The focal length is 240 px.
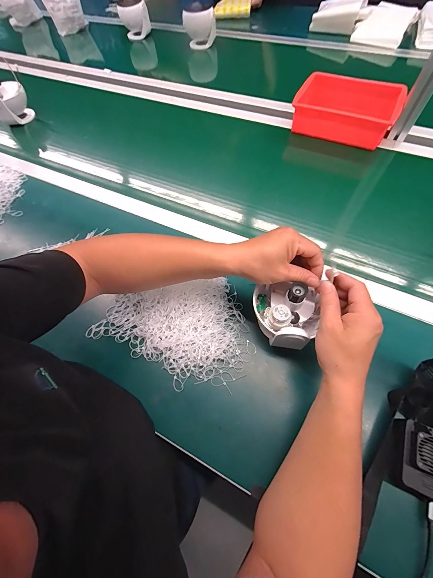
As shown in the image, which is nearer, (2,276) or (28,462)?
(28,462)

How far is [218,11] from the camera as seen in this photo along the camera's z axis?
1072mm

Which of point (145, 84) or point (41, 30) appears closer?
point (145, 84)

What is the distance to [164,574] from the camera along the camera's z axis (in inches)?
8.32

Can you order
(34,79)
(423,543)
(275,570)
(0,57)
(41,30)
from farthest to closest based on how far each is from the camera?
(41,30) > (0,57) > (34,79) > (423,543) > (275,570)

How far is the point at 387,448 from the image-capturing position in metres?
0.317

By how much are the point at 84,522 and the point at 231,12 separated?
5.473 feet

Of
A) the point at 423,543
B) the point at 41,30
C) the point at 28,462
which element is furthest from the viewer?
the point at 41,30

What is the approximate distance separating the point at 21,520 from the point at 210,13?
140.5cm

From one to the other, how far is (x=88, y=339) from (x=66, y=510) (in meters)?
0.285

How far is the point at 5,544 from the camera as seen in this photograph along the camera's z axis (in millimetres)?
153

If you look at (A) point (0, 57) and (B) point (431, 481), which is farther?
(A) point (0, 57)

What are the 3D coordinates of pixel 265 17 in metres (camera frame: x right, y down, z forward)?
(0.225, -1.256, 1.117)

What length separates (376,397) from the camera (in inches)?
14.59

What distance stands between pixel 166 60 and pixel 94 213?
1017mm

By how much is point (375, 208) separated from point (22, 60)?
1508mm

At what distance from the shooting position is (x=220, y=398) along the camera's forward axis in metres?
0.378

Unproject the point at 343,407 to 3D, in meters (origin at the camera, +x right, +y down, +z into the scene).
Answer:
(0.139, 0.130, 0.264)

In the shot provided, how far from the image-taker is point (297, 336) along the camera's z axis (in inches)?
12.66

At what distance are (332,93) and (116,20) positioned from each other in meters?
1.412

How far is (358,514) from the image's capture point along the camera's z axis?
24.8 cm

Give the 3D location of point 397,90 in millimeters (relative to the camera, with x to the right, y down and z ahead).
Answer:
(450, -494, 600)

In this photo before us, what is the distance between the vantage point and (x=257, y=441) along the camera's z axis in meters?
0.345
